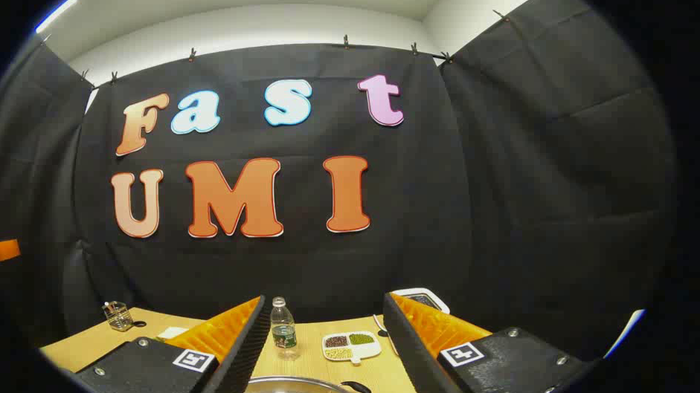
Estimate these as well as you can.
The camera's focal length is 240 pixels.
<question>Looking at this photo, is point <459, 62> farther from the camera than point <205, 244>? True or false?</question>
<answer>true</answer>
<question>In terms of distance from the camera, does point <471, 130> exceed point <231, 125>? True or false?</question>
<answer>true</answer>
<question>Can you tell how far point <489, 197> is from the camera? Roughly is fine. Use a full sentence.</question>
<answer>The depth of point <489, 197> is 0.85 meters.</answer>
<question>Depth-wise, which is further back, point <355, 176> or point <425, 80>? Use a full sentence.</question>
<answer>Of point <355, 176> and point <425, 80>, the camera is farther from point <425, 80>.</answer>
